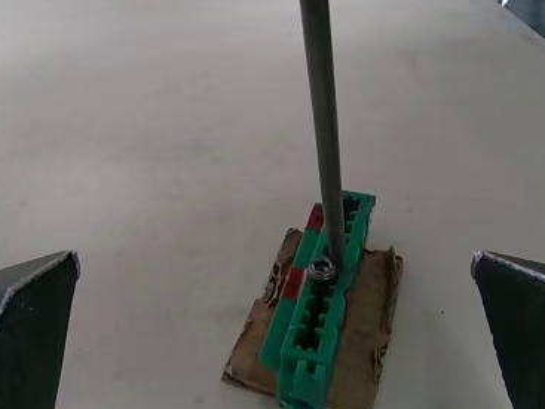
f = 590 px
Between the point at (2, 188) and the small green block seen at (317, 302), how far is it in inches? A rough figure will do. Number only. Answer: 4
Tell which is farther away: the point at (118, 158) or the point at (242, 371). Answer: point at (118, 158)
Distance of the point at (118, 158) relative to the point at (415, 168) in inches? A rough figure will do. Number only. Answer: 3
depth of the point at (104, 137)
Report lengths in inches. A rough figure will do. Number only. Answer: 7
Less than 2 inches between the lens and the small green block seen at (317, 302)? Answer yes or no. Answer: No.
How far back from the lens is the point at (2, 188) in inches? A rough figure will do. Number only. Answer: 6
